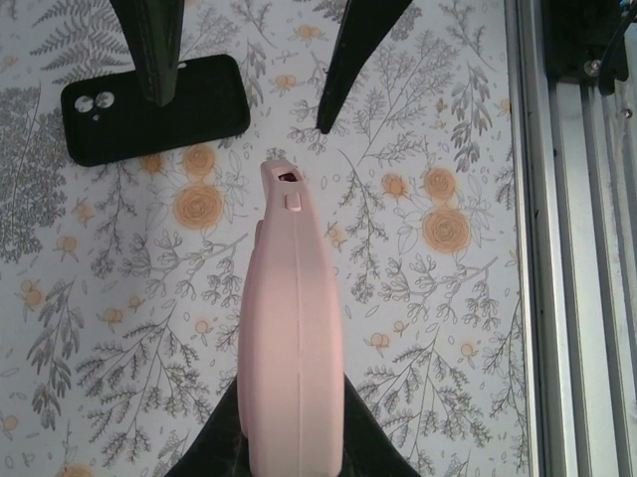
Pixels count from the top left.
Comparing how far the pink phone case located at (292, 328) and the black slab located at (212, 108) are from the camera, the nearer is the pink phone case.
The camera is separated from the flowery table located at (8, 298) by 30.6 centimetres.
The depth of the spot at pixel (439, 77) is 40.1 centimetres.
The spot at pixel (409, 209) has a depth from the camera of 36.4 centimetres.
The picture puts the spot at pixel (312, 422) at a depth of 6.3 centimetres.
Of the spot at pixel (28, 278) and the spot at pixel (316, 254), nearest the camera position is the spot at pixel (316, 254).
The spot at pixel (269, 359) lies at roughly 6.3 centimetres from the camera.
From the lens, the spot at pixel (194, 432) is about 30.1 centimetres away.
